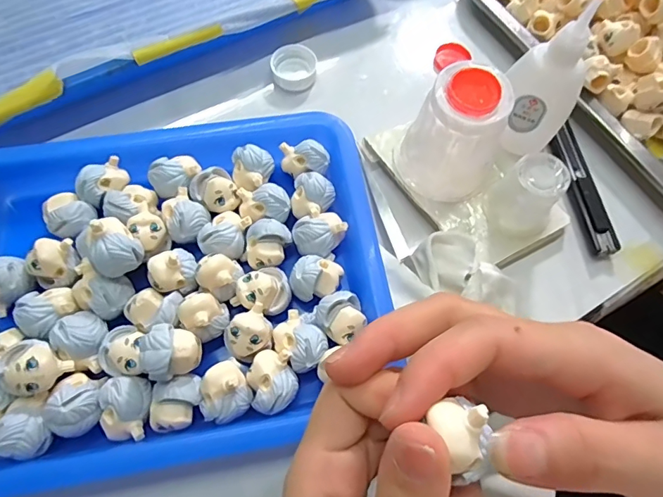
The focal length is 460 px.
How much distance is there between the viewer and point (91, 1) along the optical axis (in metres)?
0.324

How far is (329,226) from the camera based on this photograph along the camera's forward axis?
0.244m

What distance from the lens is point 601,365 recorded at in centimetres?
13.8

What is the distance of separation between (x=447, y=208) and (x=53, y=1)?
0.308 metres

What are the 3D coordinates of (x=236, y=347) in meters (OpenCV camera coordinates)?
(-0.045, 0.047, 0.215)

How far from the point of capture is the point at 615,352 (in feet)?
0.463

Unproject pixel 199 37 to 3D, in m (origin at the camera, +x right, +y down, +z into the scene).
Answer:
(-0.081, -0.130, 0.282)

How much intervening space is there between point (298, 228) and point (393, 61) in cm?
15.6

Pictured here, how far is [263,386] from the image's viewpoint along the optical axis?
20.9 cm

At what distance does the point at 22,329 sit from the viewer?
22.2 centimetres

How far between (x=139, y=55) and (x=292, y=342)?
0.195 m

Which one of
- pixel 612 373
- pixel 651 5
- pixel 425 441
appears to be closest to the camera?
pixel 425 441

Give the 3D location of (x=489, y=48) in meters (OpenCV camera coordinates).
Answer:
(0.113, -0.143, 0.328)

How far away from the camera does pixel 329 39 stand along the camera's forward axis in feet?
1.064

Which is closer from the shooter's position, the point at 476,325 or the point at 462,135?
the point at 476,325

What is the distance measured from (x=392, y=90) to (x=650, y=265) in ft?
0.630

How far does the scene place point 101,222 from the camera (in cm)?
21.7

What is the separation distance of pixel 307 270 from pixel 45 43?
0.250 metres

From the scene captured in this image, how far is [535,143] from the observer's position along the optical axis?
0.279 metres

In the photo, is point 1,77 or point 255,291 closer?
point 255,291

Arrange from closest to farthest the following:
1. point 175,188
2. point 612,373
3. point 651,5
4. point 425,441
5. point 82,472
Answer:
point 425,441
point 612,373
point 82,472
point 175,188
point 651,5

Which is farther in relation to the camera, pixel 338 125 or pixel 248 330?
pixel 338 125

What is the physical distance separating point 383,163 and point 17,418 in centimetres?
22.5
